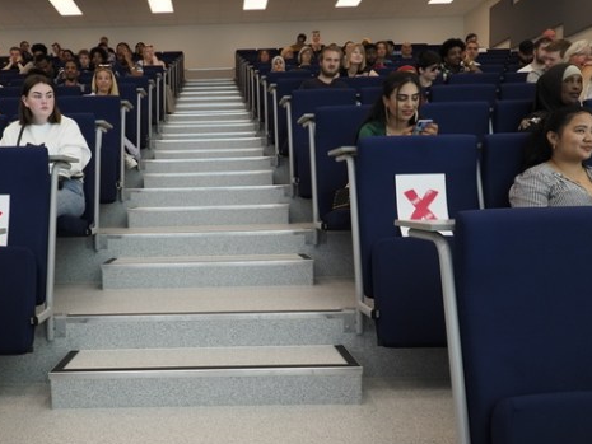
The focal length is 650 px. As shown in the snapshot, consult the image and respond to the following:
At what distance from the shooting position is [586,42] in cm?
400

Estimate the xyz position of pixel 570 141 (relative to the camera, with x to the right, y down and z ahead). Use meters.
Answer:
(0.83, -0.24, 2.15)

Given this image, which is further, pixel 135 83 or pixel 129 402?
pixel 135 83

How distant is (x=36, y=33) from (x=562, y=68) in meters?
12.5

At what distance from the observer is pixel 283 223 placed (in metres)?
3.41

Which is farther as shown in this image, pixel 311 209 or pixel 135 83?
pixel 135 83

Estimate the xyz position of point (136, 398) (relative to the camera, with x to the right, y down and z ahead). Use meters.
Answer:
(-0.47, 0.52, 1.85)

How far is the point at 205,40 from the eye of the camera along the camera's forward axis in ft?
45.8

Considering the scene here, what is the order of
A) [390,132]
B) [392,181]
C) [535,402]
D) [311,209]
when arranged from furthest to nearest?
1. [311,209]
2. [390,132]
3. [392,181]
4. [535,402]

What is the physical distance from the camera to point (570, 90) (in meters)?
2.93

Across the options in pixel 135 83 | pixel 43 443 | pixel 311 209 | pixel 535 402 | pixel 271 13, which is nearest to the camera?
pixel 535 402

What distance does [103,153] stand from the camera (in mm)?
3303

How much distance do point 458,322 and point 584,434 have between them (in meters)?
0.29

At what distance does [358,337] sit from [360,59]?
3628 mm

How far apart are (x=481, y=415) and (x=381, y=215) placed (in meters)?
1.04

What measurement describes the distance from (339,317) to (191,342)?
50cm

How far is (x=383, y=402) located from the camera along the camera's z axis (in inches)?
76.5

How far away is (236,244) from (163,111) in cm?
381

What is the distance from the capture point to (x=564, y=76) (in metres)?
2.92

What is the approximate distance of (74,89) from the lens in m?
4.87

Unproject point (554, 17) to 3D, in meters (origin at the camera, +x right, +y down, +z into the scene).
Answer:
(3.89, -3.13, 10.87)

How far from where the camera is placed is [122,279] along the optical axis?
8.67 feet

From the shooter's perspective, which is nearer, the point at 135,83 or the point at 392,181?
the point at 392,181
